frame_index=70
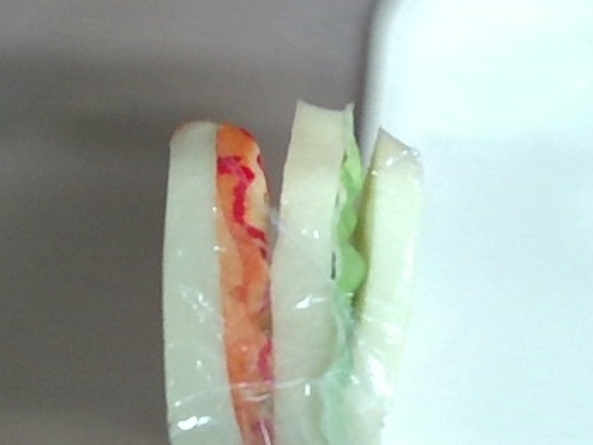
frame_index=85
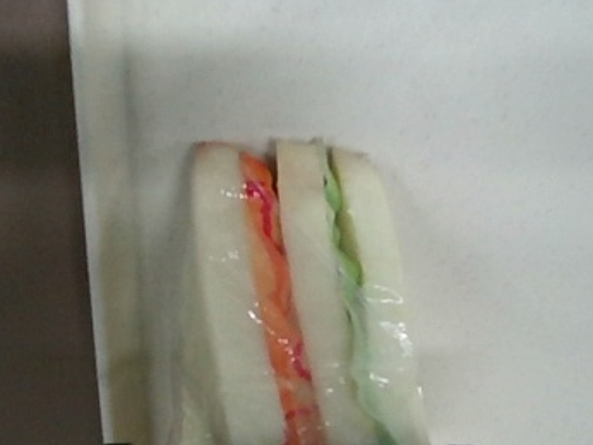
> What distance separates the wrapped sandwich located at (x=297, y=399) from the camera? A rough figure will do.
Looks like 0.14m.
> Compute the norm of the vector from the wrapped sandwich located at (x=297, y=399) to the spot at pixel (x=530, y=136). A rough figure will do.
It comes to 0.10m.
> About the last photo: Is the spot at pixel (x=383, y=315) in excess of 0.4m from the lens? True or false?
false
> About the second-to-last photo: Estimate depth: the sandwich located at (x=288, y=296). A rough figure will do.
About 0.13m from the camera.
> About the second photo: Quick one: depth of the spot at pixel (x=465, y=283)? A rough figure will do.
It's roughly 0.20m from the lens.
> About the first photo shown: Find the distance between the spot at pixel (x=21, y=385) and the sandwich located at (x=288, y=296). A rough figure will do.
Estimated: 0.22m.
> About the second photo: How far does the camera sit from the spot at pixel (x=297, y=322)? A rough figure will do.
About 0.15m.
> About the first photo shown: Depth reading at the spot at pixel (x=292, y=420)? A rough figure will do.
About 0.11m from the camera.
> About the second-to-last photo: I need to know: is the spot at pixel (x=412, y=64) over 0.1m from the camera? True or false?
true
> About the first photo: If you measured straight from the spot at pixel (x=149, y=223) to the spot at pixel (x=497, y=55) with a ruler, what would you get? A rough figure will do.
roughly 0.16m
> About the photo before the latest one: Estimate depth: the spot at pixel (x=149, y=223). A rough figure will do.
I'd say 0.28m.
